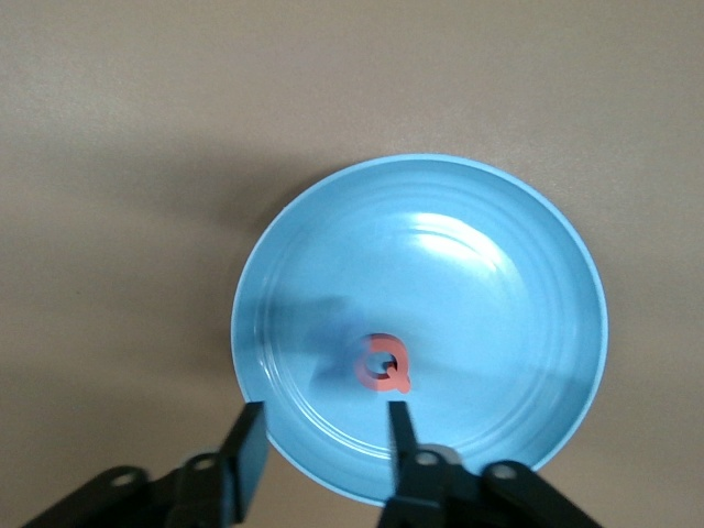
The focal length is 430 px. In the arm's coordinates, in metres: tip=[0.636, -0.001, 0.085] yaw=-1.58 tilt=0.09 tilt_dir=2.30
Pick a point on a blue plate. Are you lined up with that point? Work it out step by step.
Blue plate: pixel (419, 279)
Going straight down, the gripper lands at: (343, 343)
Gap right in the image ≈ 0.043 m
Gap up in the image ≈ 0.037 m
Image right, in the arm's axes = (cos(yaw), sin(yaw)) = (cos(-1.58), sin(-1.58)) = (-0.009, -1.000)
Image up, in the arm's axes = (-sin(yaw), cos(yaw)) = (1.000, -0.009)
Move = gap right × image right + gap up × image up = 0.043 × (-0.009, -1.000) + 0.037 × (1.000, -0.009) = (0.037, -0.043) m
New position = tip + move = (0.636, -0.001) + (0.037, -0.043) = (0.673, -0.044) m
Distance to move = √(0.037² + (-0.043)²) = 0.057 m
Lined up (within 0.02 m)? 0.057 ≥ 0.02, so no
